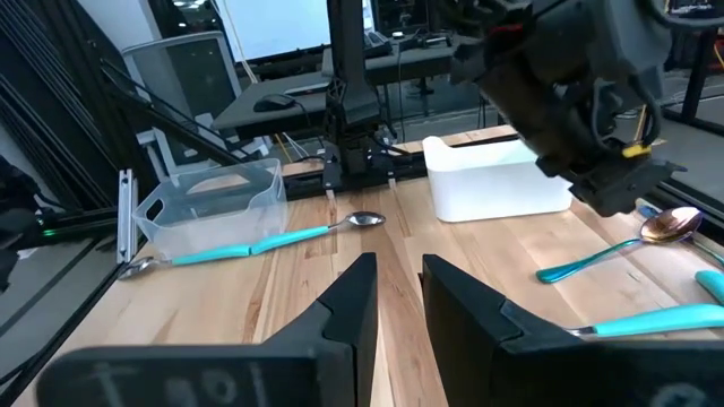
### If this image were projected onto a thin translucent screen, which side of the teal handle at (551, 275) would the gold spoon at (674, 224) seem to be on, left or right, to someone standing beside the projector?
Right.

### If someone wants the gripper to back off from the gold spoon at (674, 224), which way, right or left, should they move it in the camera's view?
Left.

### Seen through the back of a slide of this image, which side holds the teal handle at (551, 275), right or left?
Left.

